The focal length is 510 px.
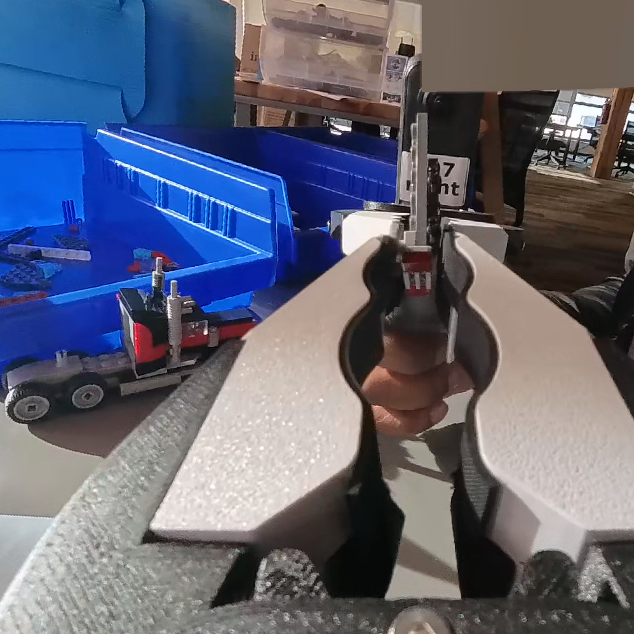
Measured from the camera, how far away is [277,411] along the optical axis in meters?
0.084

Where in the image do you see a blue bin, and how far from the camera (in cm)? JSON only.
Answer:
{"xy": [204, 199], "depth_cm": 46.7}

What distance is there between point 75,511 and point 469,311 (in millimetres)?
70

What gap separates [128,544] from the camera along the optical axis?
2.75 inches

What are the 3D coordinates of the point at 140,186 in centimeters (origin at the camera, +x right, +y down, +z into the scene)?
(-15.7, -12.6, 52.8)

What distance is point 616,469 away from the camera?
0.213 ft

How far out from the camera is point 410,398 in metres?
0.249

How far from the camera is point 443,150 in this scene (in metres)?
0.280

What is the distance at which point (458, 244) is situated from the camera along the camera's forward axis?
0.395 feet

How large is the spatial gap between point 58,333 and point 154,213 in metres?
0.220

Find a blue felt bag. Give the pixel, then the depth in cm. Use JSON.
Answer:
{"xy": [26, 27], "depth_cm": 63.9}

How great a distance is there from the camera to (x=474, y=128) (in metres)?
0.270

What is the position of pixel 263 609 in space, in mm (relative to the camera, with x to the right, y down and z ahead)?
(-4, 30, 56)

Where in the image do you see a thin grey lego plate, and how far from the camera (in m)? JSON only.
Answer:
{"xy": [422, 186], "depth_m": 0.145}

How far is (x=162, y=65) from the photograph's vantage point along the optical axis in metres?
0.647
